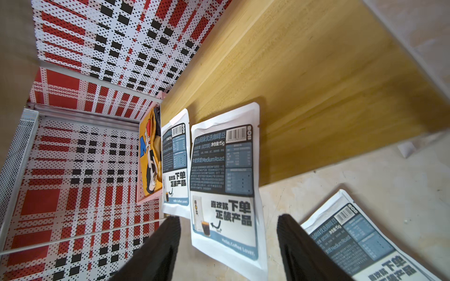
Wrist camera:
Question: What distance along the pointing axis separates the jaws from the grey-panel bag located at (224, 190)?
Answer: About 4.6 centimeters.

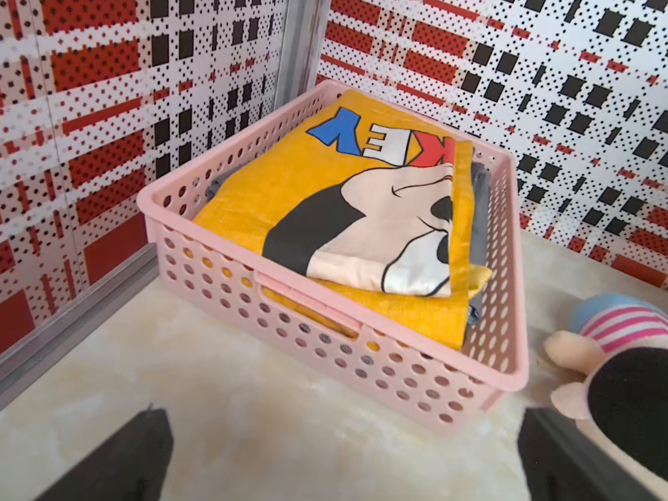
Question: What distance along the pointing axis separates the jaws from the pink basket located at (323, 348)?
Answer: About 12.5 centimeters.

